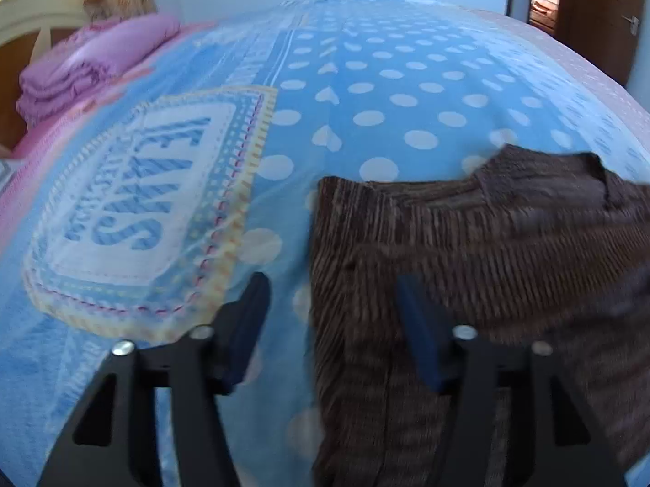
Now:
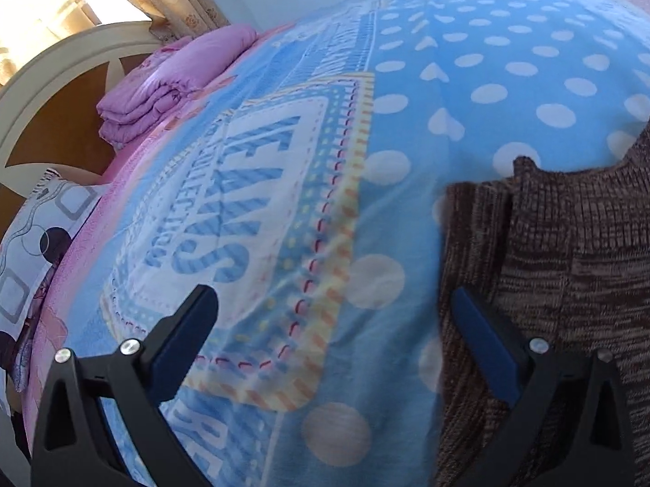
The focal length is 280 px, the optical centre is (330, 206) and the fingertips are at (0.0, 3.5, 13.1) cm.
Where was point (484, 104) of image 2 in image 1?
[363, 126]
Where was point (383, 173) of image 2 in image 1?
[272, 172]
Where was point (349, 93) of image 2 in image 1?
[254, 104]
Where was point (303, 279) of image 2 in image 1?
[206, 245]
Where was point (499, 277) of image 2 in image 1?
[351, 239]
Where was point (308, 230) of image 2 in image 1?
[212, 209]
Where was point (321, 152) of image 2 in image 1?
[225, 150]
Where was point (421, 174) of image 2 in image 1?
[301, 174]
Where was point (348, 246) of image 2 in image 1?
[241, 222]
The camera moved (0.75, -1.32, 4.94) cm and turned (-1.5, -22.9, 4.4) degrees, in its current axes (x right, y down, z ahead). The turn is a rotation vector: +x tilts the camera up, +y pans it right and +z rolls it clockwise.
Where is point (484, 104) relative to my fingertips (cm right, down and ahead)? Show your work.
Same point in image 1: (363, 126)
Lens distortion: too large to triangulate
Depth ≈ 17.1 cm
Right of the camera ≈ 11.2 cm
Down from the camera ≈ -7.4 cm
From the fingertips = (right, down, depth) - fingertips = (11.2, -7.4, 17.1) - (0.0, 3.5, 13.1) = (11.2, -10.9, 4.0) cm
If I closed now, would that point be between the fingertips? no
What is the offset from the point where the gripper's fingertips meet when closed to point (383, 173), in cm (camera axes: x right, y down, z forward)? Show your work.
Same point in image 1: (272, 172)
Lens distortion: small
With the camera's turn undone = (272, 172) rotated by (1.5, 22.9, -4.4) degrees = (383, 165)
Disparity in y = 165 - 173 = -8 px, too small to triangulate
Depth ≈ 16.5 cm
Right of the camera = (x - centre x) · depth / focal length = (383 - 330) · 16.5 / 280 = 3.1 cm
Down from the camera = (y - centre y) · depth / focal length = (173 - 206) · 16.5 / 280 = -1.9 cm
From the fingertips = (right, down, depth) - fingertips = (3.1, -1.9, 16.5) - (0.0, 3.5, 13.1) = (3.1, -5.4, 3.4) cm
If I closed now, would that point be between the fingertips? no
